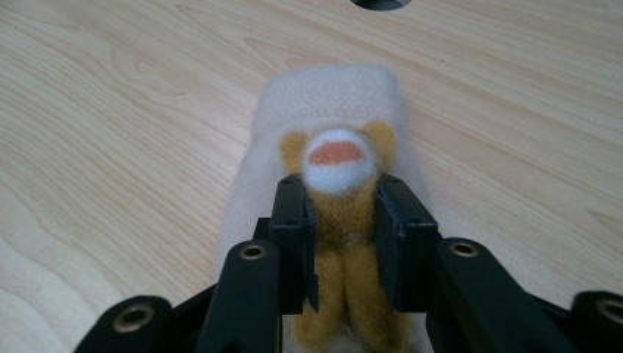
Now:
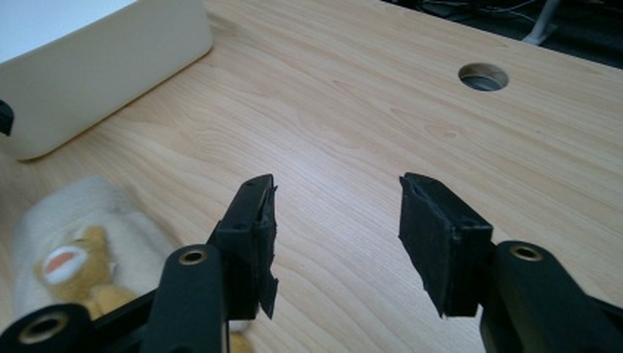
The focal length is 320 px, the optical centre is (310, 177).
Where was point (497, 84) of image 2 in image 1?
[396, 2]
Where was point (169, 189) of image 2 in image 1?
out of view
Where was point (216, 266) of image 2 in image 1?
on the gripper
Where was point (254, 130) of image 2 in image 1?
[41, 75]
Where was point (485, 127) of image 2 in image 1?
[370, 57]
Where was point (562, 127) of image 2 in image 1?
[473, 54]
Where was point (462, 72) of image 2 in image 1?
out of view
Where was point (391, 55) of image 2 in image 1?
out of view
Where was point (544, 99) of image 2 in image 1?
[455, 18]
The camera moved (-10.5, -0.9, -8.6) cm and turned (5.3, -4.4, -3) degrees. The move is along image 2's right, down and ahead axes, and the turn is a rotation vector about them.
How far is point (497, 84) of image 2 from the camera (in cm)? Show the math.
In image 1: (396, 2)
Lens distortion: small
Corrected for the turn = (396, 2) rotated by (-5.3, 4.4, 3) degrees = (427, 40)
Parallax in x = 427 - 497 = -70 px
Pixels from centre = 427 - 310 = 117 px
Depth = (focal length · move right - pixels from centre · move ahead) / parallax = (320 · (-10.5) - 117 · (-8.6)) / (-70) = (-3360 - (-1006.2)) / (-70) = -2353.8 / (-70) = 33.6 cm
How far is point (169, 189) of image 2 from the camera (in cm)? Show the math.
In image 1: out of view, so can't triangulate
Depth by eye ≈ 27.9 cm
